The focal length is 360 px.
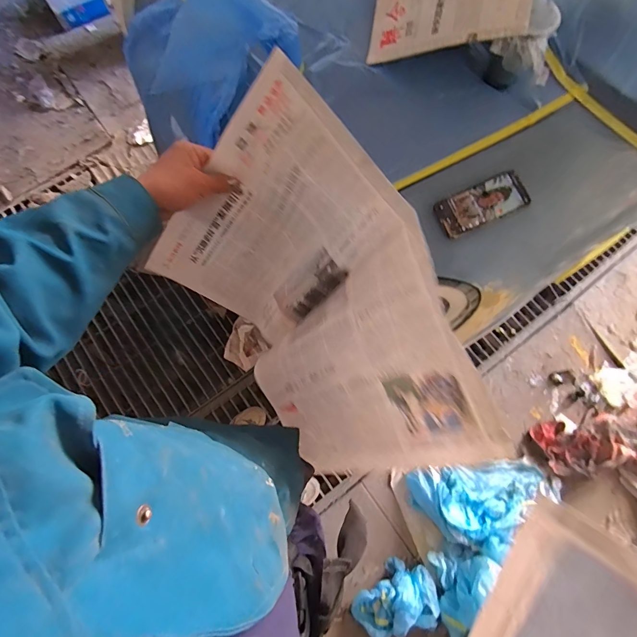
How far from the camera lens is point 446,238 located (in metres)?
0.675

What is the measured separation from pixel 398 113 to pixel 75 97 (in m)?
1.922

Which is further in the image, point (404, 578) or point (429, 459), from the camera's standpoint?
point (404, 578)

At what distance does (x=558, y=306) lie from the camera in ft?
5.232

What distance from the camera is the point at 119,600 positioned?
0.173m

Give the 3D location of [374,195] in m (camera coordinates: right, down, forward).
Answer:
(0.065, -0.142, 0.420)

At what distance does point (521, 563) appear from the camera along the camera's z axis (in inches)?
13.87

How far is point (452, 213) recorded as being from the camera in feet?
2.205

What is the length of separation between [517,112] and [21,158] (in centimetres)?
215.1

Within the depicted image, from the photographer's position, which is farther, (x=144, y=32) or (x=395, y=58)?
(x=144, y=32)

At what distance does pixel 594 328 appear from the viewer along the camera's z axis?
1.600 metres

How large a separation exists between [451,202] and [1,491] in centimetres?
70.6

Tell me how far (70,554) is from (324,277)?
1.358ft

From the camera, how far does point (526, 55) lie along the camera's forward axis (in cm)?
61.4

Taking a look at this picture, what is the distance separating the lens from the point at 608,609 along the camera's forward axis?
0.299 m

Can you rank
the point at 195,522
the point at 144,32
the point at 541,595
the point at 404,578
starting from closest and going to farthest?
1. the point at 195,522
2. the point at 541,595
3. the point at 144,32
4. the point at 404,578

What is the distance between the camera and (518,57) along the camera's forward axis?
2.030 feet

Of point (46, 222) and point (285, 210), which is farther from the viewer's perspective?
point (285, 210)

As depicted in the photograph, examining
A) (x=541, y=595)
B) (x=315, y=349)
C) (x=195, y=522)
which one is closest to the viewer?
(x=195, y=522)

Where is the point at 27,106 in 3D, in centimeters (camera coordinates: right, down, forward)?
(-146.9, -106.7, 182.9)

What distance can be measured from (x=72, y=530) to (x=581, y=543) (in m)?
0.378

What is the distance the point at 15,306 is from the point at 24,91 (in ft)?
7.393

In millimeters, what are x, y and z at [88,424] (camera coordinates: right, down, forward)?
(-118, 54, 186)
